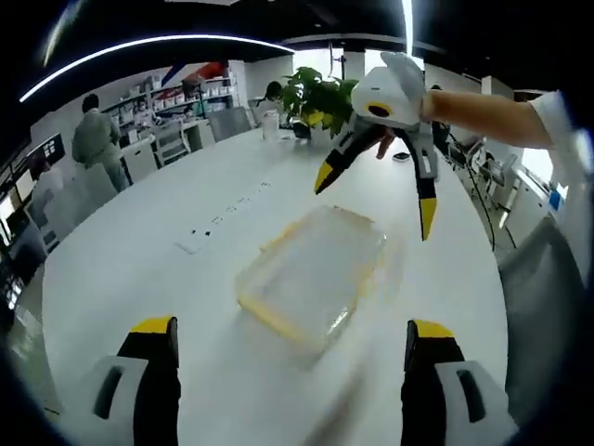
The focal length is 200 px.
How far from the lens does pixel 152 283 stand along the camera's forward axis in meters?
0.254

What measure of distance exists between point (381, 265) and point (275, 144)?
729 mm

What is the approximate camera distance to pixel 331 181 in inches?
10.55

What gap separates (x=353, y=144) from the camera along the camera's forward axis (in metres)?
0.231

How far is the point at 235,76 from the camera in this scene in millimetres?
4904

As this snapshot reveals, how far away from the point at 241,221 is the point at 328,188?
226 millimetres

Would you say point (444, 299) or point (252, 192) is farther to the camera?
point (252, 192)

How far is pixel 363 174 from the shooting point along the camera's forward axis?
1.782ft

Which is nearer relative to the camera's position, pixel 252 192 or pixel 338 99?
pixel 252 192

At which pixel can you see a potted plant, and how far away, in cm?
(316, 92), 51.0 cm

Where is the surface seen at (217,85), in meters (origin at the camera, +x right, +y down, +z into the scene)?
(-2.387, -4.572, 4.588)

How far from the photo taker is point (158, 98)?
340.3cm

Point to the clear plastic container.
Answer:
(311, 277)

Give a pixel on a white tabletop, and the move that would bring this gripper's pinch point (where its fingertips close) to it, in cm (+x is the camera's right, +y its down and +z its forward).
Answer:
[140,251], offset (-31.1, -0.8, 18.7)

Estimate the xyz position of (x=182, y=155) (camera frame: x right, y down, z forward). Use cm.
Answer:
(-161.6, -108.7, 238.2)

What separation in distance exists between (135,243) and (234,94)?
688.9 cm

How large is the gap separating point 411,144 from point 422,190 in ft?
0.184

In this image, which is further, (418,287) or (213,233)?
(213,233)

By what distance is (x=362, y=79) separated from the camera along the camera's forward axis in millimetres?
149

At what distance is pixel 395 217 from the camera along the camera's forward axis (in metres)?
0.373
